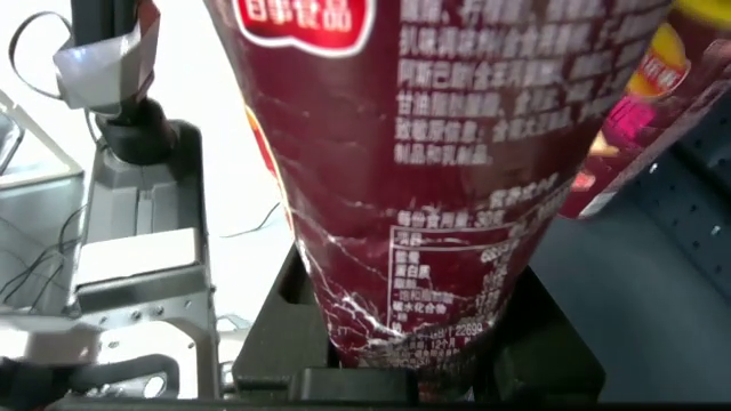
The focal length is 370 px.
the spot at pixel (625, 230) depth ... 0.353 m.
depth reading for the spot at pixel (617, 332) ... 0.298 m.
the spot at pixel (640, 209) depth estimate ... 0.366 m.
farthest of the spot at pixel (642, 137) and the spot at pixel (562, 219) ... The spot at pixel (562, 219).
lens-to-spot at pixel (632, 312) distance ... 0.309 m.
measured depth of the spot at pixel (663, 198) ... 0.352 m.
